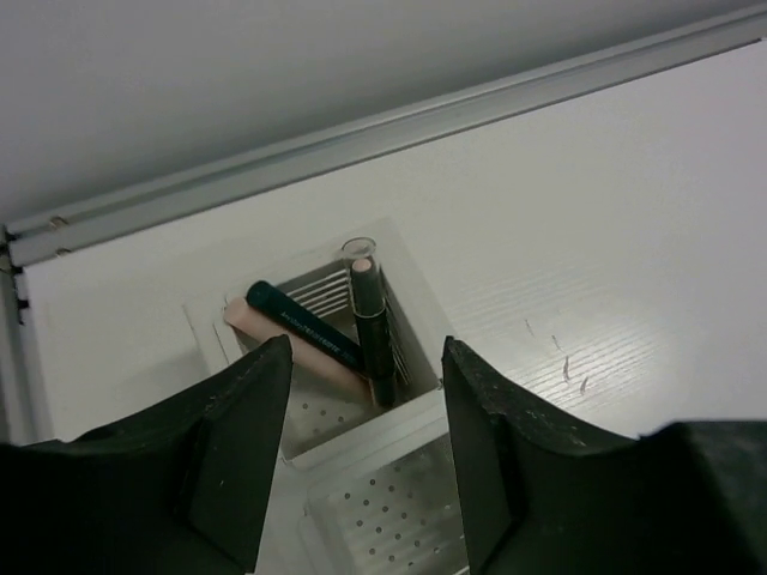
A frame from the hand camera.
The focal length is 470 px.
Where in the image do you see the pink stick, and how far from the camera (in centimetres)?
x=301, y=350, 22.3 cm

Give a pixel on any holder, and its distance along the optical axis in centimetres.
x=361, y=442, 19.9 cm

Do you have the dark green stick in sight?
Yes

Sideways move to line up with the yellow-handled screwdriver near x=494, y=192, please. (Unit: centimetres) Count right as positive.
Not in the image

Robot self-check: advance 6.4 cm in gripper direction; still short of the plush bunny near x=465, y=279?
Not visible

